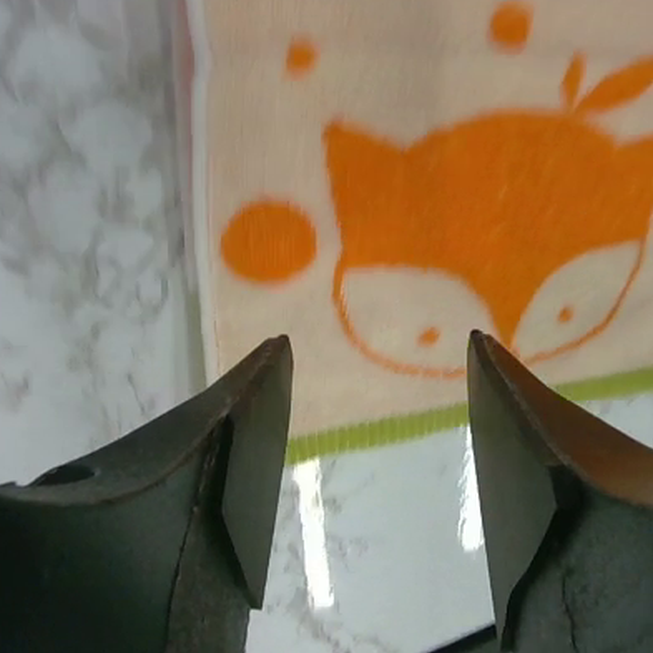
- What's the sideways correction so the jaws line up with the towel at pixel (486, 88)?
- right 3.8 cm
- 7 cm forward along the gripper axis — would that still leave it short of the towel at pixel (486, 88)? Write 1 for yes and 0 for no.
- 1
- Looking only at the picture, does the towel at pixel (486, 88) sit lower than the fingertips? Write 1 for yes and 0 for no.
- 0
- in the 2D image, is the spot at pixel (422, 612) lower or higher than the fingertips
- lower
